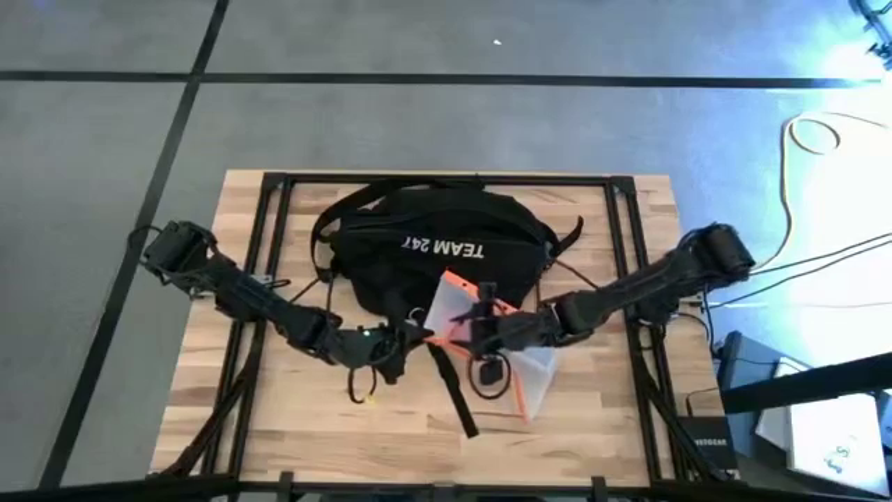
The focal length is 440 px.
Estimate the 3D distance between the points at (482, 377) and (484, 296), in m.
0.15
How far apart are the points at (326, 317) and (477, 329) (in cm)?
26.7
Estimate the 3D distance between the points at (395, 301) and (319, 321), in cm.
13.5
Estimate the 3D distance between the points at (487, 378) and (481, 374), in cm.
1.3
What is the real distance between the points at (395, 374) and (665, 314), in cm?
55.2
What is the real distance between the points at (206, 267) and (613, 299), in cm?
63.6
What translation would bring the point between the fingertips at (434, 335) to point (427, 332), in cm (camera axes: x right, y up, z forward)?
-1.4, 0.7, -0.7
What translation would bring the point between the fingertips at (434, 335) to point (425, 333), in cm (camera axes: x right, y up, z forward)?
-1.6, 0.5, -1.4
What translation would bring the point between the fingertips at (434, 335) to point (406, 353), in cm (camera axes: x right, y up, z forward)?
-5.1, -2.6, -4.2
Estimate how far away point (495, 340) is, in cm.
77.3
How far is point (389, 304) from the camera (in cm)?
80.0
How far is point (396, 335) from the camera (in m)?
0.82
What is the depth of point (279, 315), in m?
0.74
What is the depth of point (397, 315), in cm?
78.3
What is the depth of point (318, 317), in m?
0.78
